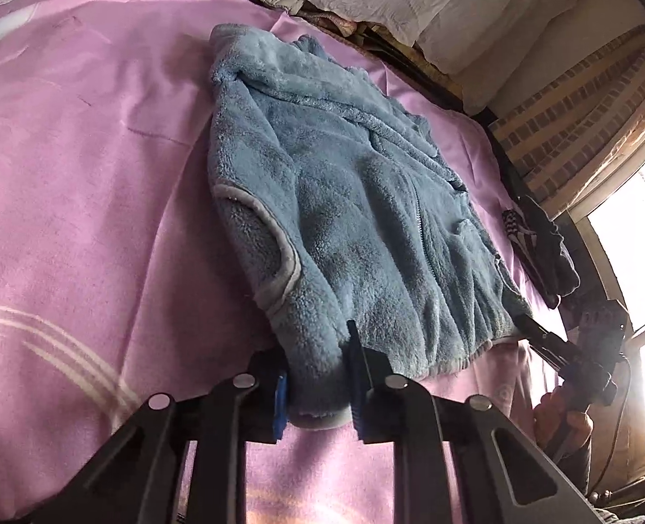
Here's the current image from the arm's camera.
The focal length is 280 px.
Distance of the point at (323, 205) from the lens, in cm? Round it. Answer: 16 centimeters
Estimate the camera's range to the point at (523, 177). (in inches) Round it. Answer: 26 inches
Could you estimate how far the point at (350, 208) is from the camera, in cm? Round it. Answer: 17 centimeters
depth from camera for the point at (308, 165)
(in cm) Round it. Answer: 18 centimeters
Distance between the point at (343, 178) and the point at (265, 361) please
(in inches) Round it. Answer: 5 inches
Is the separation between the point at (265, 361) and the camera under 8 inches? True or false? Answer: true
